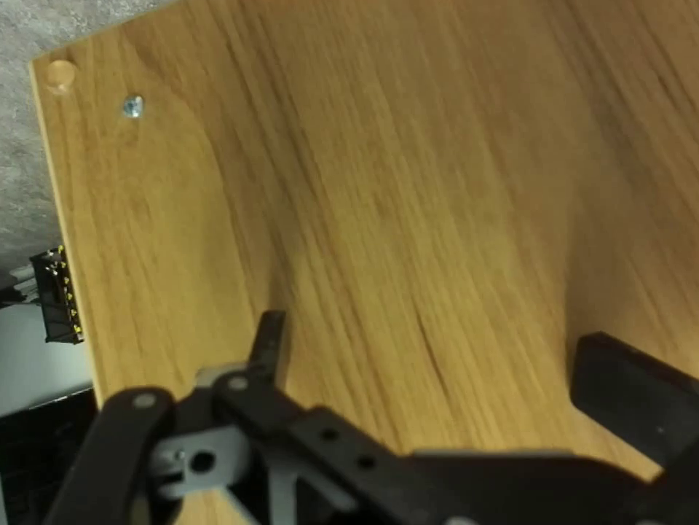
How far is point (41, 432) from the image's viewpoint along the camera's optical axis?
102.81 inches

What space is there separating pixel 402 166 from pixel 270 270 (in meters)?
0.052

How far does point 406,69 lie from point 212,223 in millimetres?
79

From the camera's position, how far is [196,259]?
0.553ft

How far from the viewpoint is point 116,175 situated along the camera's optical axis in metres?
0.178

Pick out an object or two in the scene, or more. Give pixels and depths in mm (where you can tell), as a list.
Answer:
- round clear bumper (60, 75)
- wooden cabinet door panel (408, 181): 163 mm
- screw (132, 107): 181 mm

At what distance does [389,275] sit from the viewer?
15.9cm

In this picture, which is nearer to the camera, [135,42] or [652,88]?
[652,88]

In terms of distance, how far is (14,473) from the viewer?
2.534 meters

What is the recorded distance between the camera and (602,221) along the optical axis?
153mm

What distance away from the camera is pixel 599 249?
0.499ft

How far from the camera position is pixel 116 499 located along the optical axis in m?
0.081

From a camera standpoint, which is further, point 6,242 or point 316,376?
point 6,242

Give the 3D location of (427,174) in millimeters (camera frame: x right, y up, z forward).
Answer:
(23, 27, 163)

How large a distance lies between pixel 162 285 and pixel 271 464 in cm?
9.1

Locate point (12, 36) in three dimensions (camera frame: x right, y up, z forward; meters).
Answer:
(-1.136, 0.762, 1.743)

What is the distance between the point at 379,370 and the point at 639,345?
0.069 meters

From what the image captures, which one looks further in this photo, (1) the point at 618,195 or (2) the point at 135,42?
(2) the point at 135,42
